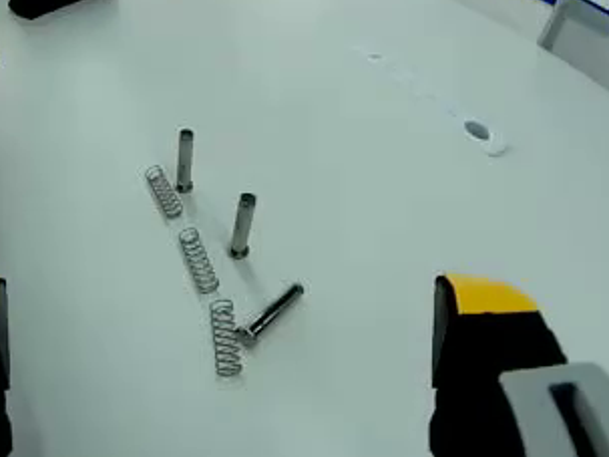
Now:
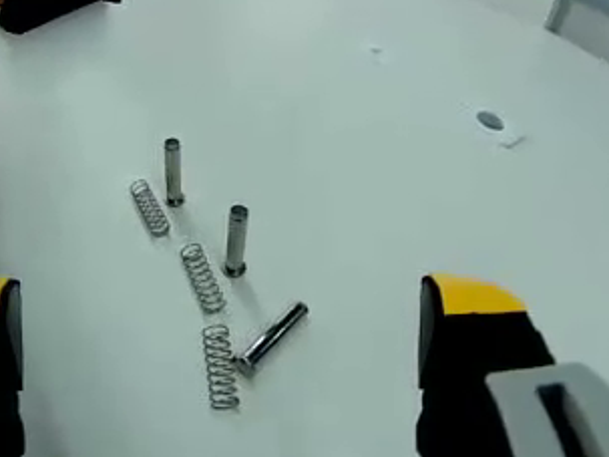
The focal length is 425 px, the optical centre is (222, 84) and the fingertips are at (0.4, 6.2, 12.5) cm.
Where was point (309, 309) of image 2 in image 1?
[305, 290]
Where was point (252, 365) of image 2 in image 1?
[254, 336]
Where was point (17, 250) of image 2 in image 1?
[32, 229]
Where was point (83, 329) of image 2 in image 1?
[96, 302]
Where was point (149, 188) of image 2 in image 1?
[163, 174]
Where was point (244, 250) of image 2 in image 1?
[248, 234]
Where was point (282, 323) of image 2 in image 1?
[280, 301]
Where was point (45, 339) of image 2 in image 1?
[56, 314]
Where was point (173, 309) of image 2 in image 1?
[182, 285]
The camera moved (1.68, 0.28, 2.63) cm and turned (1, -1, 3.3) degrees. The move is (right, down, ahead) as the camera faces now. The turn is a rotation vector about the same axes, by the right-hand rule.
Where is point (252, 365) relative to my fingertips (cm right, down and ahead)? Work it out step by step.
In image 1: (254, 336)
Lens distortion: too large to triangulate
Depth ~ 20.1 cm
Right of the camera ~ 1.7 cm
Down from the camera ~ 15.8 cm
Offset = (right, down, depth) - fingertips = (1.7, 15.8, 20.1) - (0.4, 6.2, 12.5) = (1.3, 9.6, 7.6) cm
Between the fingers? no
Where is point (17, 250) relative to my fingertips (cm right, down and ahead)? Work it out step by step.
In image 1: (32, 229)
Lens distortion: too large to triangulate
Depth ~ 26.9 cm
Right of the camera ~ -15.1 cm
Down from the camera ~ 12.2 cm
Offset = (right, down, depth) - fingertips = (-15.1, 12.2, 26.9) - (0.4, 6.2, 12.5) = (-15.5, 6.0, 14.4) cm
Between the fingers? no
